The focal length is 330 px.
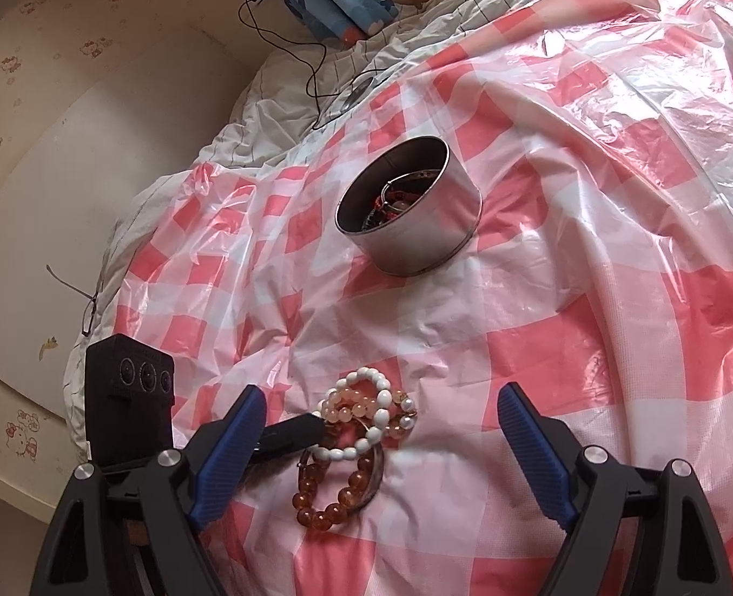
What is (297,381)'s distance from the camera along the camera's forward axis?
25.7 centimetres

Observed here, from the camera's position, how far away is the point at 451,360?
0.553 feet

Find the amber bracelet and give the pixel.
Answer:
[325,512]

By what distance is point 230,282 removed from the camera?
46.2 centimetres

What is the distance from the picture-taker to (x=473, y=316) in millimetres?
172

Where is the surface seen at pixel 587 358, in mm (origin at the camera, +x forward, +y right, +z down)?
(111, 88, 24)

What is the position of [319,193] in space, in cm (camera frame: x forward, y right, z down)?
(38.1, -5.6, -12.4)

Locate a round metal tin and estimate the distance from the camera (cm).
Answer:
(424,241), 20.7 cm

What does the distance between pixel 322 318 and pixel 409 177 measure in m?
0.132

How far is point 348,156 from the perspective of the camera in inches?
15.73

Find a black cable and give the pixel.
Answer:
(315, 64)

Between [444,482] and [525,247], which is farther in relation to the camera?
[525,247]

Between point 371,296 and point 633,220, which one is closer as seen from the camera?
point 633,220

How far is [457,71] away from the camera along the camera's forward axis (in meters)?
0.297

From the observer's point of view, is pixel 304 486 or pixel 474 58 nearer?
pixel 304 486

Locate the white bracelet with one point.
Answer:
(378,427)

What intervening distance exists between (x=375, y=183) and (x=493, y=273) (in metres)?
0.136

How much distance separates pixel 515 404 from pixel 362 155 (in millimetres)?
358

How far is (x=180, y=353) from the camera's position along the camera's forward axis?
1.248 ft

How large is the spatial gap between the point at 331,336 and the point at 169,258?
1.214 ft

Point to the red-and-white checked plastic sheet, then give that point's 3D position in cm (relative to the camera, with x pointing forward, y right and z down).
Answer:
(596,372), at (10.4, 8.8, 2.8)

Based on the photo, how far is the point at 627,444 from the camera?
0.076 m
